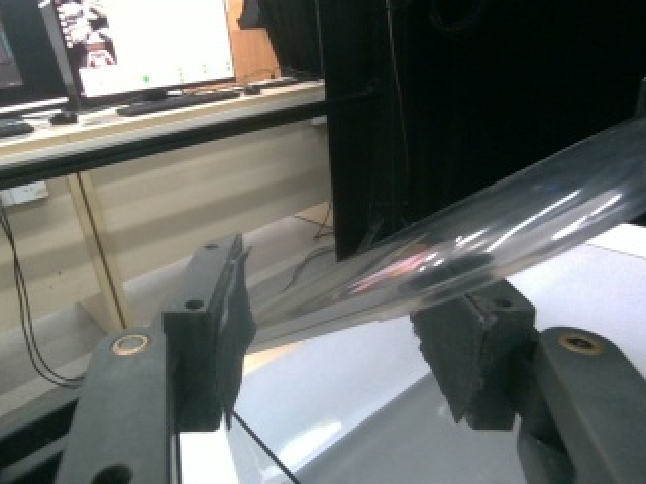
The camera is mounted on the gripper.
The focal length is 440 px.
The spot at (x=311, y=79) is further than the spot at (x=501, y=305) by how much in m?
1.83
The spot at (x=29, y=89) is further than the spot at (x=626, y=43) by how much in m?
0.26
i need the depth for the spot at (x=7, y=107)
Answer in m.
1.30
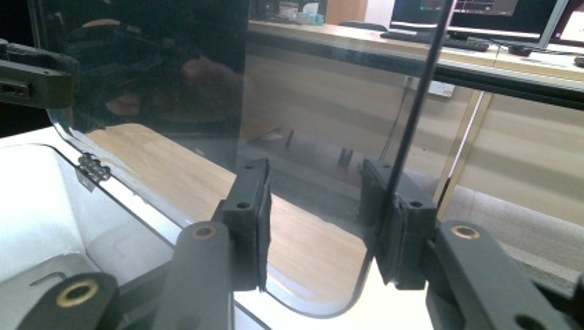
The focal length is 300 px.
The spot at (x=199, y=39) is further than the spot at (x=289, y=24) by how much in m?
0.03
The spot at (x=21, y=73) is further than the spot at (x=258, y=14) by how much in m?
0.08
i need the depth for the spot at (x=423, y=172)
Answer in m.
1.28
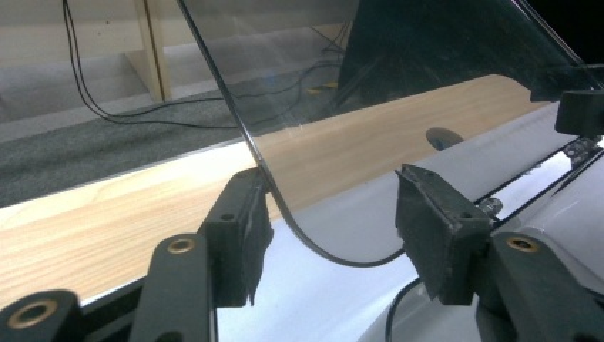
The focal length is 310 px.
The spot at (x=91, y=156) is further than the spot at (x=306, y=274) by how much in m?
0.89
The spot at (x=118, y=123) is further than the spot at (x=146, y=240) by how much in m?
1.00
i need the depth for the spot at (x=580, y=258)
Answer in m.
0.23
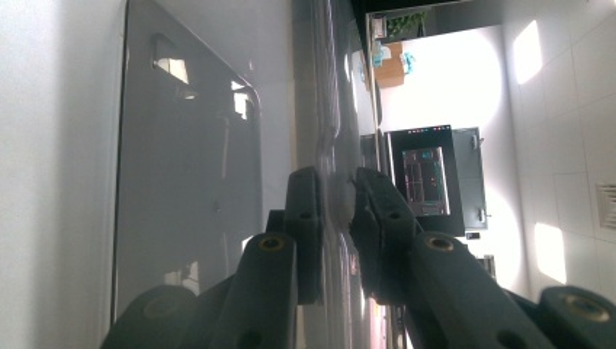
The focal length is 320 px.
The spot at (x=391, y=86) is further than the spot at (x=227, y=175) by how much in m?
3.56
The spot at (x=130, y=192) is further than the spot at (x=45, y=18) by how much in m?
0.03
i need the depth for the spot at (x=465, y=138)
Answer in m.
3.62
